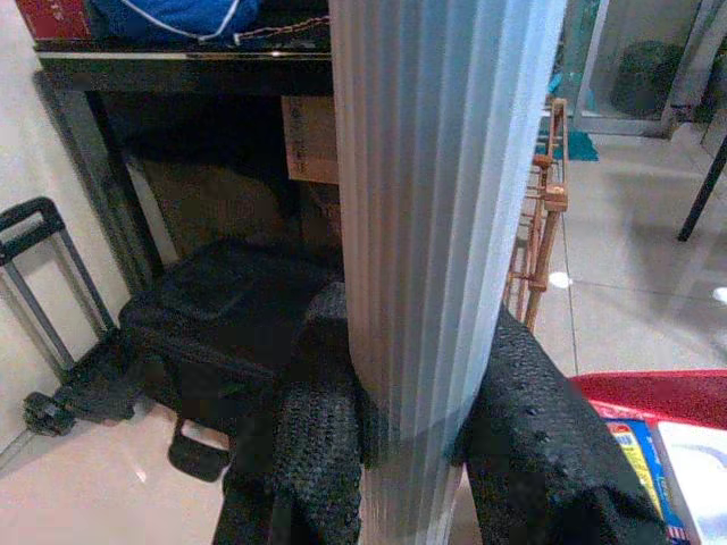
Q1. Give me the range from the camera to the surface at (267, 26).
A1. 36.2 inches.

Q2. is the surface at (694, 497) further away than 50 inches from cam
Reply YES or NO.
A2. NO.

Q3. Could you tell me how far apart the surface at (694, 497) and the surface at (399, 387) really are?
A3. 22.6 inches.

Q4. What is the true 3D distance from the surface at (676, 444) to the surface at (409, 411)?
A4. 23.6 inches.

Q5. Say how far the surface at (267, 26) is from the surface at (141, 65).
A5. 9.9 inches.

